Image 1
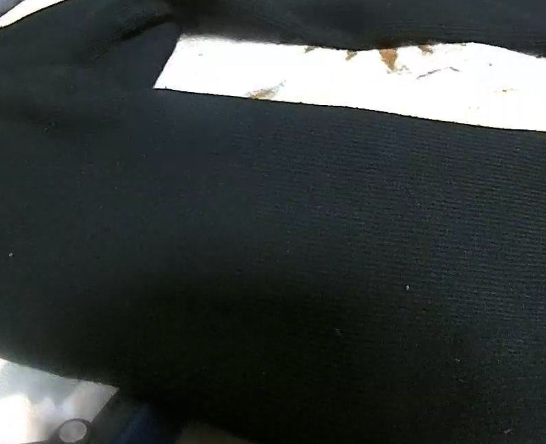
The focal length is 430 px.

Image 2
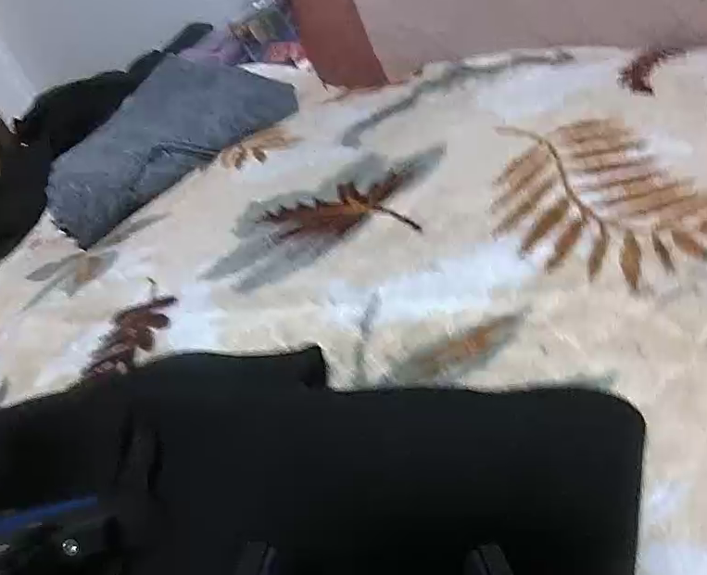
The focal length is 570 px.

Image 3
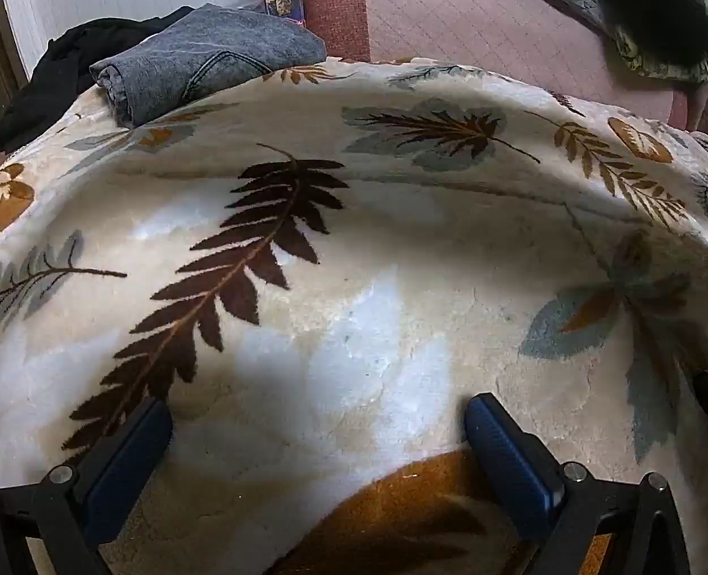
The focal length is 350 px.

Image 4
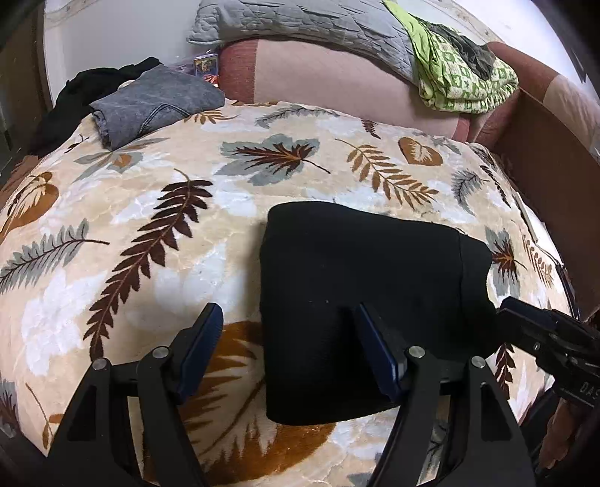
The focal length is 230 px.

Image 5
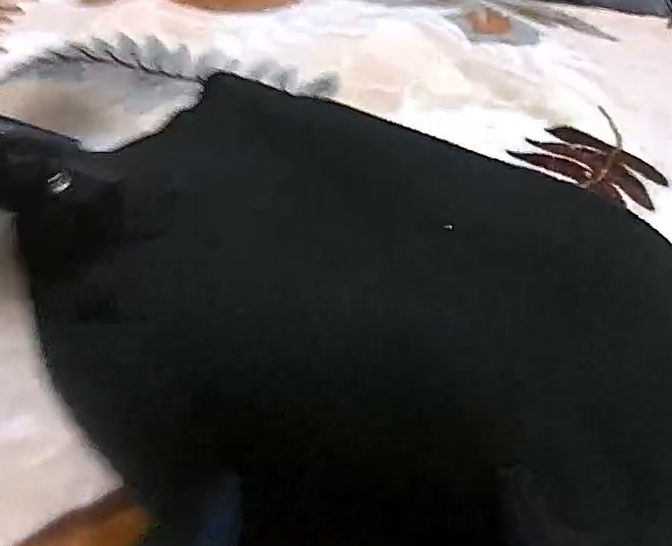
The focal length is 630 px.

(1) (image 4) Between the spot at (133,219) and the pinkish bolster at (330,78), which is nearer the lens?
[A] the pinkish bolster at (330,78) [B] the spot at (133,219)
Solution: B
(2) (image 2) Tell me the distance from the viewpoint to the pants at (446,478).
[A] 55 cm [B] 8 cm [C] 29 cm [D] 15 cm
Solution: D
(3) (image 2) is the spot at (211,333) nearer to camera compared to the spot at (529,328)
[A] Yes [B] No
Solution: B
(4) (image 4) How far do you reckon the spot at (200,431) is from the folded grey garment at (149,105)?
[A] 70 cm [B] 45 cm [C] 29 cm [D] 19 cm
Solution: B
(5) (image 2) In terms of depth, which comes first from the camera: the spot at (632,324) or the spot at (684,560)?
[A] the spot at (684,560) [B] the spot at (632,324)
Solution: A
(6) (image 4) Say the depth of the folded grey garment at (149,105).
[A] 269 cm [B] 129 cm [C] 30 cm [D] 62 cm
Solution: C
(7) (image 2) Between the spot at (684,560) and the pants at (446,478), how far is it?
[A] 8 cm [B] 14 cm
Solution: A
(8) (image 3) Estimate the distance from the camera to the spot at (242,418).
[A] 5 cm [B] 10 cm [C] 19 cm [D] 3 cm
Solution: B
